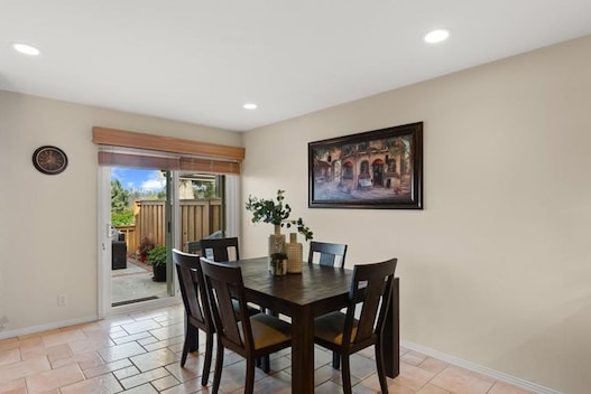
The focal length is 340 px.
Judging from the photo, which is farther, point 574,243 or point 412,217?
point 412,217

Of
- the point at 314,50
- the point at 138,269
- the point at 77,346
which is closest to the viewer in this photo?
the point at 314,50

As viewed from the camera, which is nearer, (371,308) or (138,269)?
(371,308)

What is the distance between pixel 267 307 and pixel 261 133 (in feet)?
10.1

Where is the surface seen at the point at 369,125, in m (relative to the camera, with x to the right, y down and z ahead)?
(0.75, -0.72, 3.47)

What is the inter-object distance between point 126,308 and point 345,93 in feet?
11.5

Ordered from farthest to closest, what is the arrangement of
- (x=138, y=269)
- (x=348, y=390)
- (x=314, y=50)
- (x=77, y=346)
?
(x=138, y=269)
(x=77, y=346)
(x=314, y=50)
(x=348, y=390)

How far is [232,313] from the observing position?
210 centimetres

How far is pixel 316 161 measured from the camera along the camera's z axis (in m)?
3.95

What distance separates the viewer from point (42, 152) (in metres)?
3.44

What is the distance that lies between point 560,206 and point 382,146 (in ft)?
4.85

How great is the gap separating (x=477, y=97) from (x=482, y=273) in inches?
54.8

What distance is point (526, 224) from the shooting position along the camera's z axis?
2464 mm

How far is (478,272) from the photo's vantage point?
269 centimetres

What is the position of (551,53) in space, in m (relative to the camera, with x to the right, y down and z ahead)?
(1.77, -0.99, 2.39)

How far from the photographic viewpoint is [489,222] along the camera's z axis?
104 inches

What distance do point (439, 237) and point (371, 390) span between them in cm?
135

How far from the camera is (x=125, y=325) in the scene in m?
3.60

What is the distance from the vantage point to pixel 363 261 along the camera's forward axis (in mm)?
3511

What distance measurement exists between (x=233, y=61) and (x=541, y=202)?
247 cm

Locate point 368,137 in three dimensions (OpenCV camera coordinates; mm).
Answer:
(732, -600, 3428)

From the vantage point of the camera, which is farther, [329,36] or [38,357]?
[38,357]

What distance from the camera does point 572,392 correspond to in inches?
88.2
